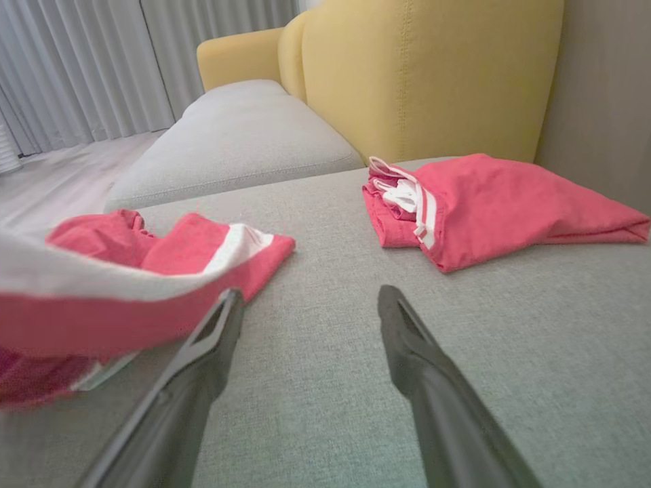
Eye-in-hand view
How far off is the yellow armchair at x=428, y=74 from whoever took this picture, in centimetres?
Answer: 58.0 centimetres
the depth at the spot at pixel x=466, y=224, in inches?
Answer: 10.8 inches
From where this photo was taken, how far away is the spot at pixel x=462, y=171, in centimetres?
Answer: 33.0 centimetres
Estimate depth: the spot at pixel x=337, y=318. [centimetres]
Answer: 22.0 centimetres
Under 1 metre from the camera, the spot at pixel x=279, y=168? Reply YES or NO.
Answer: YES
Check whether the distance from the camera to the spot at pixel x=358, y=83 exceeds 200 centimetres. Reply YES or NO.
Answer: NO
